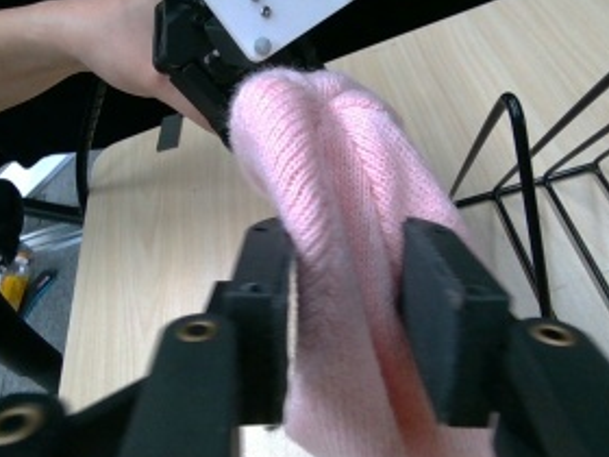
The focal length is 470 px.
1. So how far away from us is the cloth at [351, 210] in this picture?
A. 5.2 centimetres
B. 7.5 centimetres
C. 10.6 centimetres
C.
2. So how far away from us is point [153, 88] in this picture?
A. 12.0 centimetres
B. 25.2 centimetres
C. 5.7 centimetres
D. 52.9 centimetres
B.
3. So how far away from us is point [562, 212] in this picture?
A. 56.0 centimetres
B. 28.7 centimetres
B.
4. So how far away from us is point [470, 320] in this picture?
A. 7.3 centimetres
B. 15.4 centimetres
A.
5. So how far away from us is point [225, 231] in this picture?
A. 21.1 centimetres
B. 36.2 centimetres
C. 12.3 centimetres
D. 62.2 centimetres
B.
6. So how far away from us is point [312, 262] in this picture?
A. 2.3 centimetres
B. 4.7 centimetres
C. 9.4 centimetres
C.
